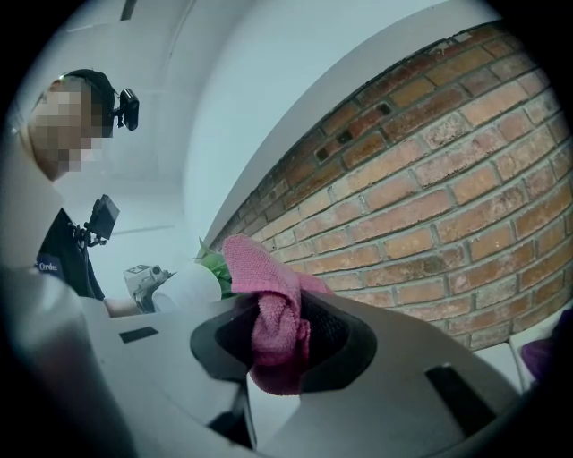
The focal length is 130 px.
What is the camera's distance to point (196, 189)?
40.47 inches

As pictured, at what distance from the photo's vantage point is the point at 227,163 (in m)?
0.486

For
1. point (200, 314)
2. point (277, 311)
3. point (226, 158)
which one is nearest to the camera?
point (200, 314)

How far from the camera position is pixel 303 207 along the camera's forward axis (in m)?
0.437

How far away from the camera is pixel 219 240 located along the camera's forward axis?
1.142 metres

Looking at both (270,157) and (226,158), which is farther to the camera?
(226,158)

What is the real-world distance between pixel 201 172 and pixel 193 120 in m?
1.096

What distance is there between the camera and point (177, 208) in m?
2.139

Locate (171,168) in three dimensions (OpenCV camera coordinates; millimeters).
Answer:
(-2171, -1129, 1986)

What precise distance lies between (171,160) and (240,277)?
2914mm

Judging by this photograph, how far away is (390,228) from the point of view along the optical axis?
26.3cm

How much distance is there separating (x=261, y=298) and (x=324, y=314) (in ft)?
0.135

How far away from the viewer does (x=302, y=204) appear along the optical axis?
17.36 inches

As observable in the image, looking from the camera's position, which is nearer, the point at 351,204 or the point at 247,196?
the point at 351,204

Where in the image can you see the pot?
(188,288)

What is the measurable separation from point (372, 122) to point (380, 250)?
31.4cm

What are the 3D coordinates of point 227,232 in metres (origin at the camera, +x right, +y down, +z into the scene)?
(-0.434, 0.032, 0.963)

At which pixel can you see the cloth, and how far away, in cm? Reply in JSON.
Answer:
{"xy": [269, 322], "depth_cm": 7.7}

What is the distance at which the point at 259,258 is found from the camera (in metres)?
0.092
